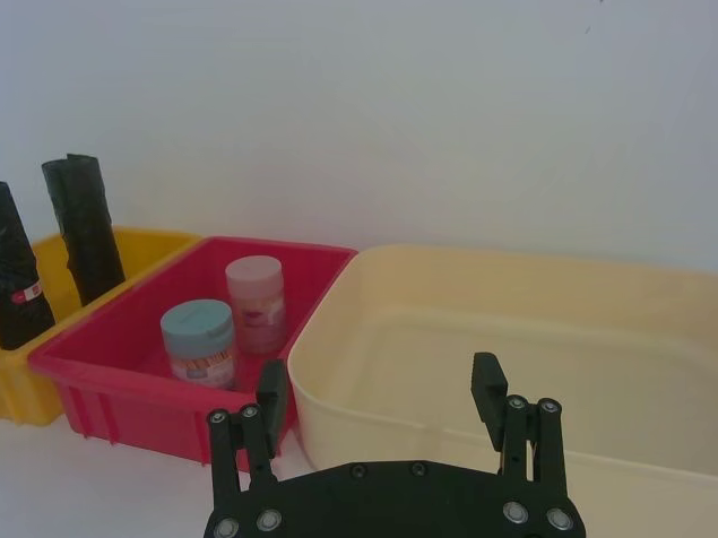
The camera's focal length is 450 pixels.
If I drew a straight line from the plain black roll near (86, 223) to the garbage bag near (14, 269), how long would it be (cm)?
10.4 cm.
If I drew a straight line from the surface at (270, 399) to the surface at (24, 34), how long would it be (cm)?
62.0 cm.
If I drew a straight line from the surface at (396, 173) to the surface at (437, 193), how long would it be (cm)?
5.1 cm.
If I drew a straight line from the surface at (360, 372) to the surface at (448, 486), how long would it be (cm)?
29.4 cm.
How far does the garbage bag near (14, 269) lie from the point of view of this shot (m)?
0.346 m.
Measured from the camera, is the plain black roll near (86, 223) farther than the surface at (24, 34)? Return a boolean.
False
